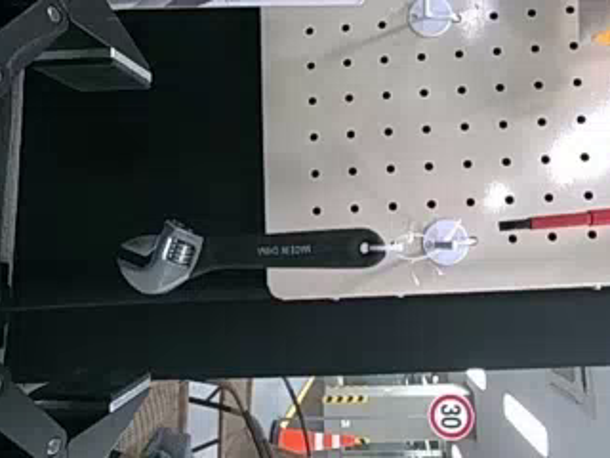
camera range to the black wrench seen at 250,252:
23.8 cm
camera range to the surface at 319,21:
34.0 cm
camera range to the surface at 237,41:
39.5 cm
